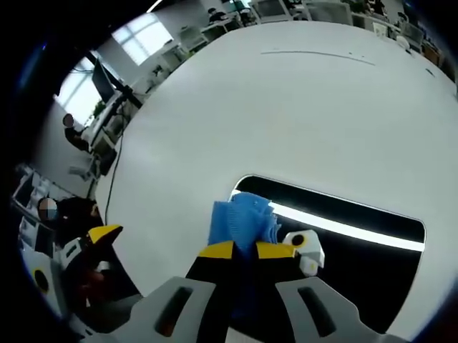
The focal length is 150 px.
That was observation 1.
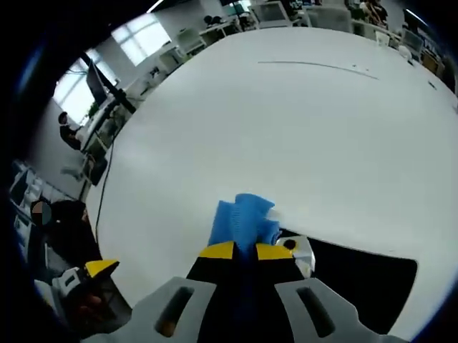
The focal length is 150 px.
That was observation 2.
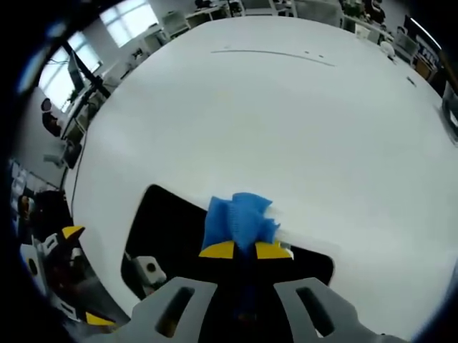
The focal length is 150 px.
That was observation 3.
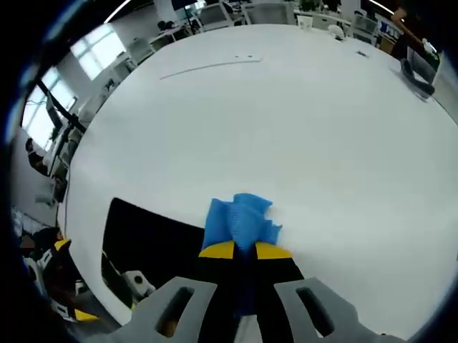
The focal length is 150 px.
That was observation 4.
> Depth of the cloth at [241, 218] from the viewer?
11.0 cm.
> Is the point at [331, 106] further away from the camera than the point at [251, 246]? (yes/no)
Yes.
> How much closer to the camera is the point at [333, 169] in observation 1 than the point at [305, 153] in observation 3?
2.2 cm.
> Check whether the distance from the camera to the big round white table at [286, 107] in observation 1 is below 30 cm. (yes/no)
Yes.
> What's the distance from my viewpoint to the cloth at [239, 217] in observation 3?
10.9 cm.
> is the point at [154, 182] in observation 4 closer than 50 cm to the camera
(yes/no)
Yes.
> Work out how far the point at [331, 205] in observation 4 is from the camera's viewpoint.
12.9 cm.
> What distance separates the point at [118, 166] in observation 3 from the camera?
21.0 cm.
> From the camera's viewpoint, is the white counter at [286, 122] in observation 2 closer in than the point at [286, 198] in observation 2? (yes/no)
No.
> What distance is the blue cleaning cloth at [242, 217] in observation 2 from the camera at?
10.9 cm.
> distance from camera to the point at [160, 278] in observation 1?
14.9 cm.
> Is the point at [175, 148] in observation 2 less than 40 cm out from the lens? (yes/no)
Yes.
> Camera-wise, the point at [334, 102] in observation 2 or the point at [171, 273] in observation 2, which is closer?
The point at [171, 273] in observation 2.
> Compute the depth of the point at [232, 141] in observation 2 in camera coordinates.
20.0 cm.
